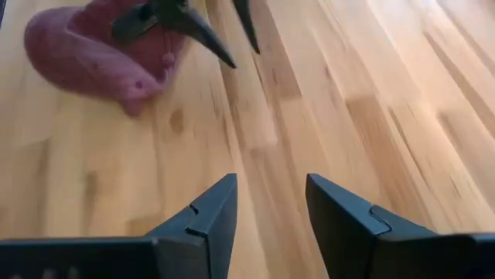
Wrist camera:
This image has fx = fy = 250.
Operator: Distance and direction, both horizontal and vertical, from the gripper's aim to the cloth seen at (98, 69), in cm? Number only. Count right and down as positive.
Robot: (-18.2, -3.3)
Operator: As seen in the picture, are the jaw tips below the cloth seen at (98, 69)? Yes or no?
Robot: yes
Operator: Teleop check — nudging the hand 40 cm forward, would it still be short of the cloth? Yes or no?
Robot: no
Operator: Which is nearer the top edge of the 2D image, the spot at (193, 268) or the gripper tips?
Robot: the gripper tips
